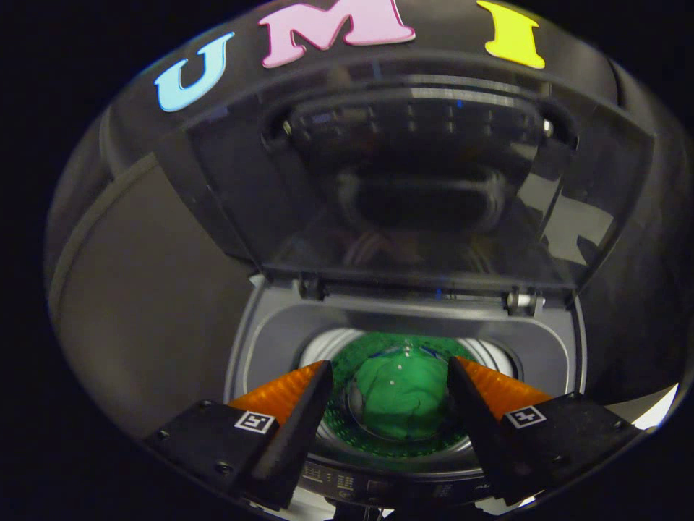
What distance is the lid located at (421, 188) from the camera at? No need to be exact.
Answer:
Approximately 14 centimetres
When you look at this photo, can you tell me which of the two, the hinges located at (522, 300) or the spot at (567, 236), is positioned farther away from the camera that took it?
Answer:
The hinges located at (522, 300)
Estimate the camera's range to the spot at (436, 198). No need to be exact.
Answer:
Approximately 14 centimetres
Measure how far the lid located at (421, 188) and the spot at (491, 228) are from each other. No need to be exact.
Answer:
Approximately 6 centimetres
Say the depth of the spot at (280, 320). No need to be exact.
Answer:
Approximately 24 centimetres
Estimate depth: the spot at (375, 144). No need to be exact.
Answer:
Approximately 12 centimetres
